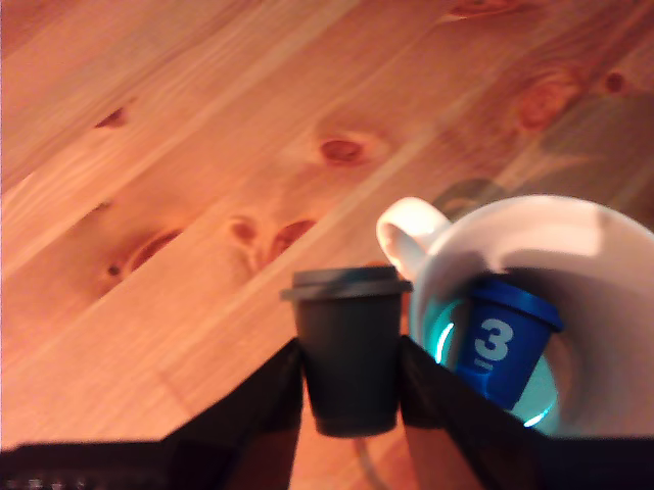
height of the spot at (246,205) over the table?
0.0 in
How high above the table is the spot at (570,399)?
0.6 in
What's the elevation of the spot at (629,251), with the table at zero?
3.1 in
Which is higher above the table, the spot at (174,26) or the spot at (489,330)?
the spot at (489,330)
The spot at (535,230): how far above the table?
2.8 in
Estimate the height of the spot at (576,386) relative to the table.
0.7 in
